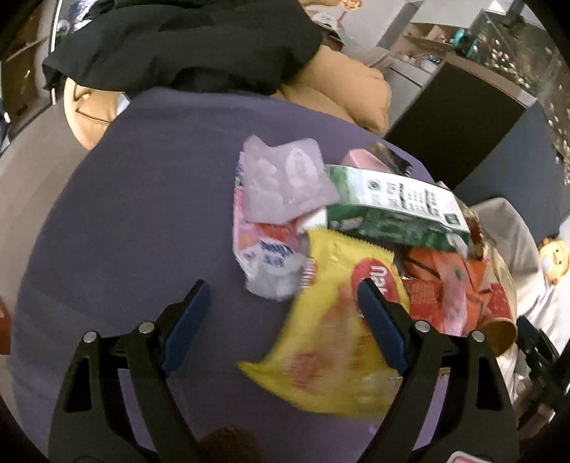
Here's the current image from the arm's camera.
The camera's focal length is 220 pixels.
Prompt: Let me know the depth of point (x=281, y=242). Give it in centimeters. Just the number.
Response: 14.4

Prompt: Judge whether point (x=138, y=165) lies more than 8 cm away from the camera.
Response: yes

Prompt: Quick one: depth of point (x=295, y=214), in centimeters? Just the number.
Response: 15.3

